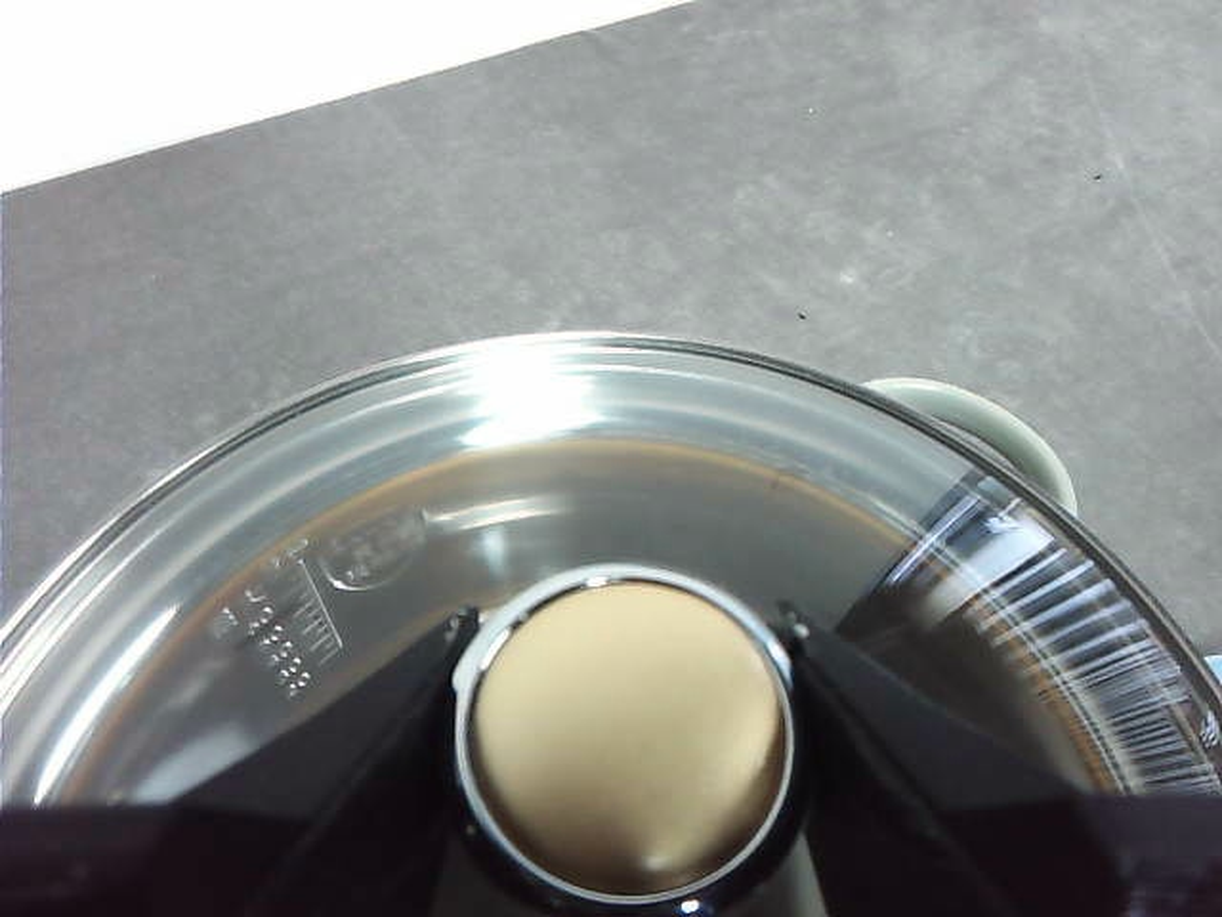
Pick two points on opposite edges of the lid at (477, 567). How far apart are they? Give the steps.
True size ≈ 19.4 cm
Opposite edges: (53, 573), (1109, 560)
Apparent size = √((1109 - 53)² + (573 - 560)²) = 1056 px
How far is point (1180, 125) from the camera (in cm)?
55.0
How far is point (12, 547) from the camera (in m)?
0.351
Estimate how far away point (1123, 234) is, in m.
0.480
